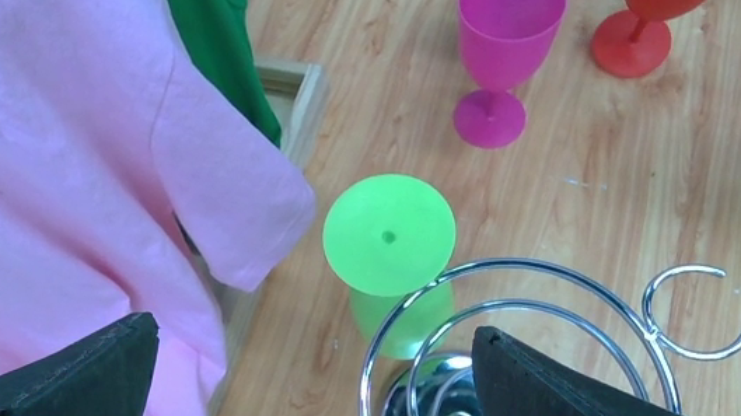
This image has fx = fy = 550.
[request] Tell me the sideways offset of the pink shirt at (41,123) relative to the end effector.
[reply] Left: 12.8 cm
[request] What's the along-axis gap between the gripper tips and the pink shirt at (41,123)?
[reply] 12.7 cm
